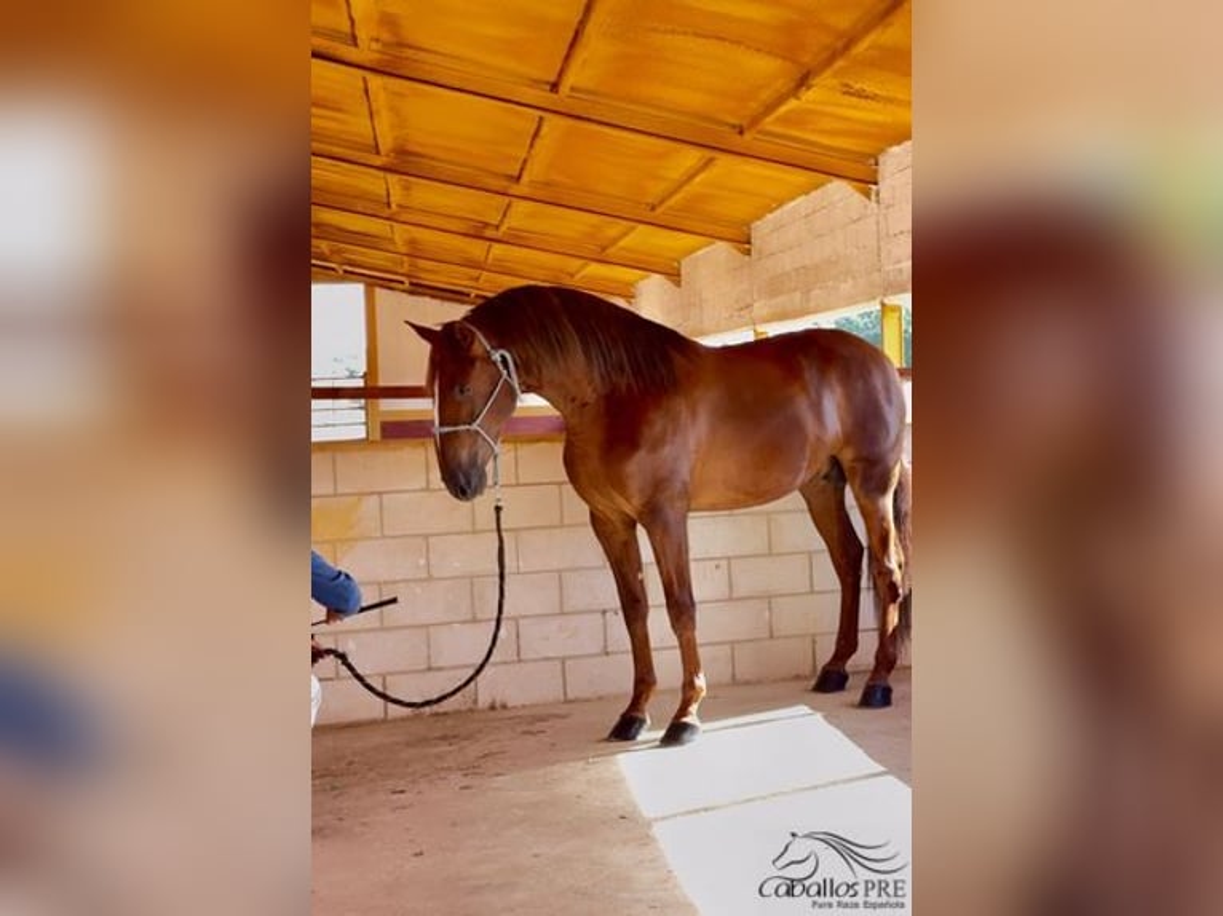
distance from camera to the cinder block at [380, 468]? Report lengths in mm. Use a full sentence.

The cinder block at [380, 468] has a depth from the camera of 4164 mm.

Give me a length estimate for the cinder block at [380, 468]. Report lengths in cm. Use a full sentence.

The physical length of the cinder block at [380, 468] comes to roughly 38.5 cm.

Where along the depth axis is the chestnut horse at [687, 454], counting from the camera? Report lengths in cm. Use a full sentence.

The camera is separated from the chestnut horse at [687, 454] by 371.6 cm.

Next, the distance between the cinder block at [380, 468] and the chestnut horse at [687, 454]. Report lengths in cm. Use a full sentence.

The vector from the cinder block at [380, 468] to the chestnut horse at [687, 454] has a length of 135.9 cm.

